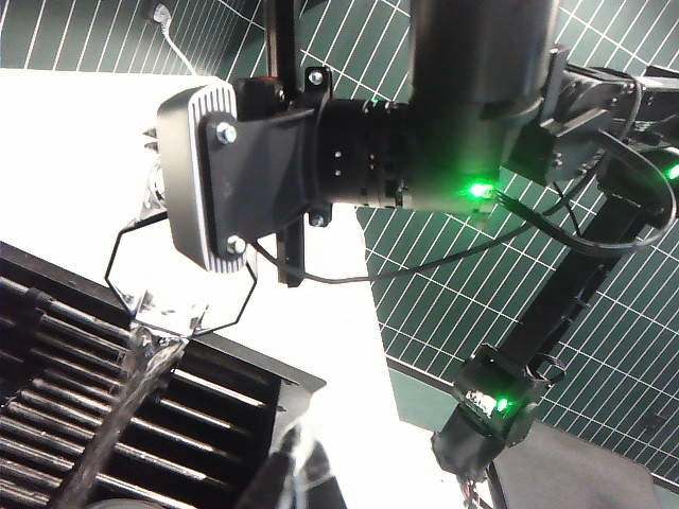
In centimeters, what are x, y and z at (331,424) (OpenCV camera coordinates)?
(-1.5, 14.7, 42.0)

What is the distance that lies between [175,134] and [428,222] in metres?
1.842

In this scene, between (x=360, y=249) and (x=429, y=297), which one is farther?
(x=429, y=297)

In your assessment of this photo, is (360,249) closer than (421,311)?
Yes

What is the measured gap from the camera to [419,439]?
550 millimetres

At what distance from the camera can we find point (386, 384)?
20.62 inches

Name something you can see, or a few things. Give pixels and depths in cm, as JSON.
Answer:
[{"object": "octagonal plate", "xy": [175, 270], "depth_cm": 26.8}]

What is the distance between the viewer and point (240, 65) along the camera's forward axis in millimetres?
1823

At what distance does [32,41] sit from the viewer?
2.211 ft

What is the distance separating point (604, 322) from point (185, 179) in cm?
224.0

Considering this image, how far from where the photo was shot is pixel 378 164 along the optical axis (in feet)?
0.819

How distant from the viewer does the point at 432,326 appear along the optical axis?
6.997 feet

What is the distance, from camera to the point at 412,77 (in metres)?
0.232

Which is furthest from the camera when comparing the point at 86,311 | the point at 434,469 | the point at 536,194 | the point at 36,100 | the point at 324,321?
the point at 536,194

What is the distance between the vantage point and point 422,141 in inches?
9.51

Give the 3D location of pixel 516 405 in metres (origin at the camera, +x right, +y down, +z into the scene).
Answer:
(0.168, 0.151, 0.486)

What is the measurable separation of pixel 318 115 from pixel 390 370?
2044 mm

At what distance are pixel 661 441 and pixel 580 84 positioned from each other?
265.4 centimetres
